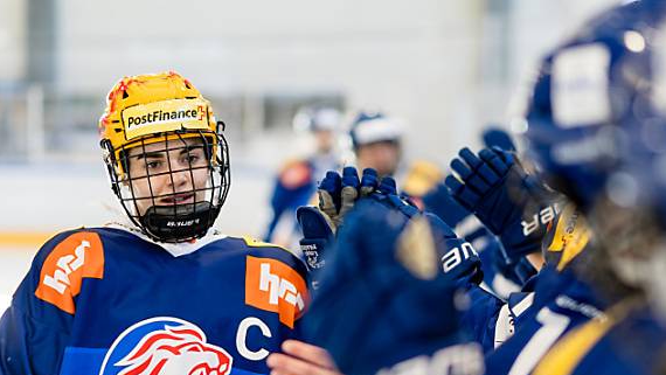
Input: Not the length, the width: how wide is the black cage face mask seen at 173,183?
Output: approx. 0.7 ft
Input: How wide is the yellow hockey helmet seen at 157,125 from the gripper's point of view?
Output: approx. 0.8 ft
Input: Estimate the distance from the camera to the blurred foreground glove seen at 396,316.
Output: approx. 8.0 ft
